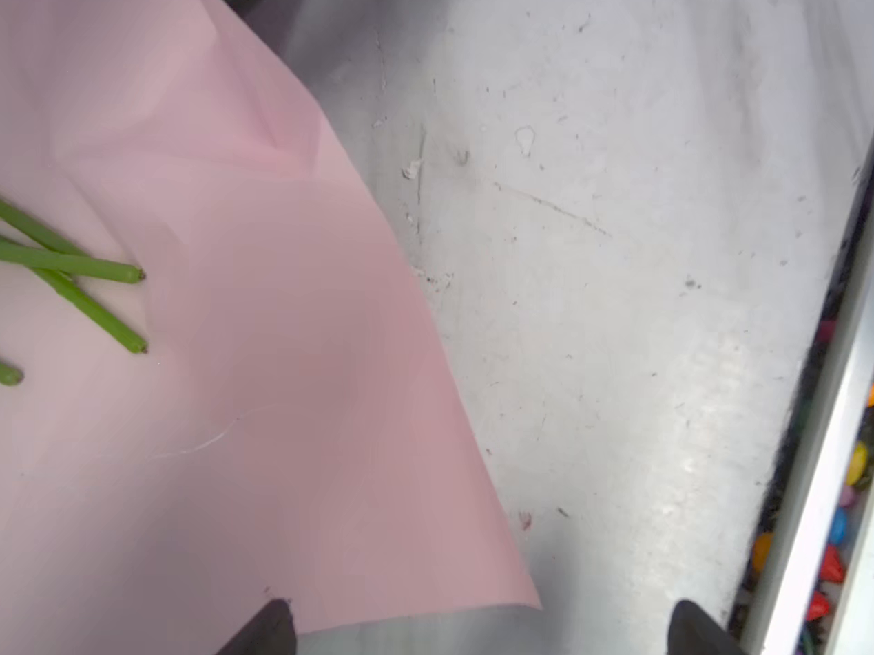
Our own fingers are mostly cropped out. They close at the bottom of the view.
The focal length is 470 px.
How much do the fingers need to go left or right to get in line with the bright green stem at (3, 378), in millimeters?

left: 163 mm

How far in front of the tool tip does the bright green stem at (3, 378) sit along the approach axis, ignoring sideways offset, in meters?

0.081 m

